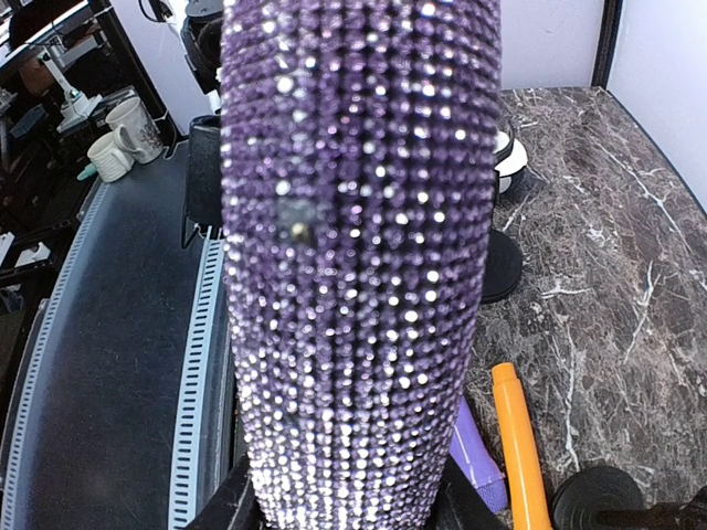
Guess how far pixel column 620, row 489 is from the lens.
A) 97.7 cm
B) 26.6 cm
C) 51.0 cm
B
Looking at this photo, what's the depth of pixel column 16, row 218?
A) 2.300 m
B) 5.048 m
A
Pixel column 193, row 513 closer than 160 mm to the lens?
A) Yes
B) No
B
